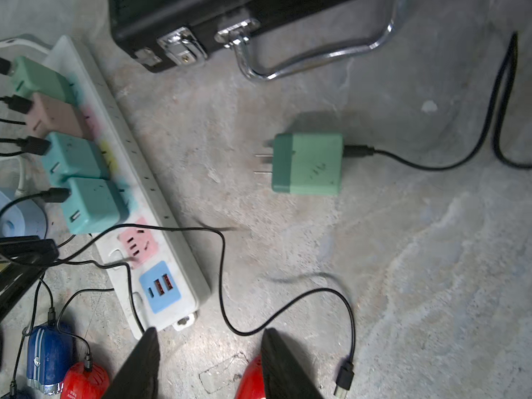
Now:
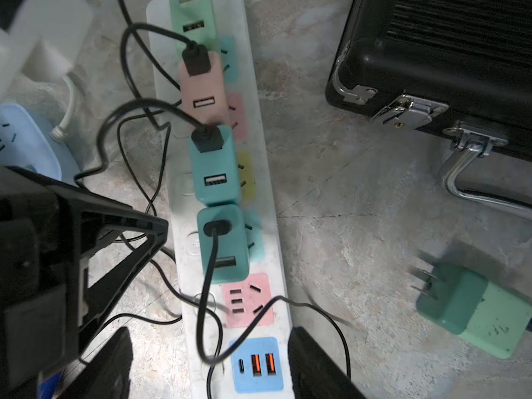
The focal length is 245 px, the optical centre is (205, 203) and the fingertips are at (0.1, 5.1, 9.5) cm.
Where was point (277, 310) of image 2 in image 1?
[157, 239]
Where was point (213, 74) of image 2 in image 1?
[37, 105]
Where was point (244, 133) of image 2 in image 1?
[99, 128]
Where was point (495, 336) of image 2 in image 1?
[316, 177]
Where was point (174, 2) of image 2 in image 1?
[8, 79]
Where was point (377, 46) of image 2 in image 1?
[115, 25]
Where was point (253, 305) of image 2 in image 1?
[143, 244]
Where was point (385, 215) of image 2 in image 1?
[227, 128]
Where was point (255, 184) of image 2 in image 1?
[115, 158]
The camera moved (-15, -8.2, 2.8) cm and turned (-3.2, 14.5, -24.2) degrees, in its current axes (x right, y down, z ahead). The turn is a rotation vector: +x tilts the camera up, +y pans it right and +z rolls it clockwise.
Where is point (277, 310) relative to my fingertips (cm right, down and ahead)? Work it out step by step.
Match in image 1: (157, 239)
Lens distortion: small
With the camera's turn undone = (157, 239) rotated by (3.2, -14.5, 24.2) degrees = (81, 190)
Shift in x = 81 − 277 = -196 px
Pixels from centre = 81 − 205 = -124 px
Depth = (focal length × move right − pixels from centre × move ahead) ÷ shift = (245 × (-15) − (-124) × 2.8) ÷ (-196) = (-3675 − (-347.2)) ÷ (-196) = -3327.8 ÷ (-196) = 17.0 cm
Right of the camera ≈ 5.0 cm
Down from the camera ≈ 7.0 cm
From the fingertips = (right, down, depth) − fingertips = (5.0, 7.0, 17.0) − (0.1, 5.1, 9.5) = (4.9, 1.9, 7.5) cm
Is that point where the fingertips would close? no
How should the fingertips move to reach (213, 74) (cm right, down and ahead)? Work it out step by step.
Match in image 1: (37, 105)
Lens distortion: small
With the camera's turn undone = (37, 105) rotated by (3.2, -14.5, 24.2) degrees = (-2, -27)
Shift in x = -2 − 213 = -215 px
Pixels from centre = -2 − 205 = -207 px
Depth = (focal length × move right − pixels from centre × move ahead) ÷ shift = (245 × (-15) − (-207) × 2.8) ÷ (-215) = (-3675 − (-579.6)) ÷ (-215) = -3095.4 ÷ (-215) = 14.4 cm
Right of the camera ≈ 0.5 cm
Down from the camera ≈ -7.1 cm
From the fingertips = (right, down, depth) − fingertips = (0.5, -7.1, 14.4) − (0.1, 5.1, 9.5) = (0.4, -12.2, 4.9) cm
Is that point where the fingertips would close? no
